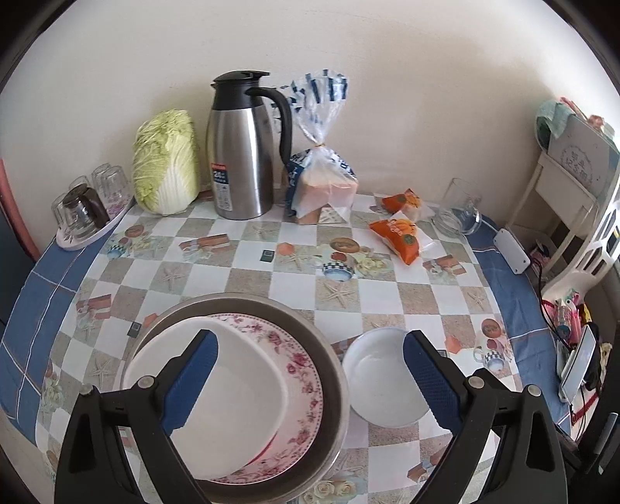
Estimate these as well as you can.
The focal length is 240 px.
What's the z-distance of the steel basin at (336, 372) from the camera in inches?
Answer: 8.4 inches
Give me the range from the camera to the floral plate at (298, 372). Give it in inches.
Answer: 9.0 inches
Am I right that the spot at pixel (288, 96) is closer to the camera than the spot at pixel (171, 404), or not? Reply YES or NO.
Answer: NO
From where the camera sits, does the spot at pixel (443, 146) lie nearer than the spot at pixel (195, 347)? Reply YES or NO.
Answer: NO
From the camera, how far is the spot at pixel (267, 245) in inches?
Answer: 15.6 inches
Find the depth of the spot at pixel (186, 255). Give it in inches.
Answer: 14.5 inches
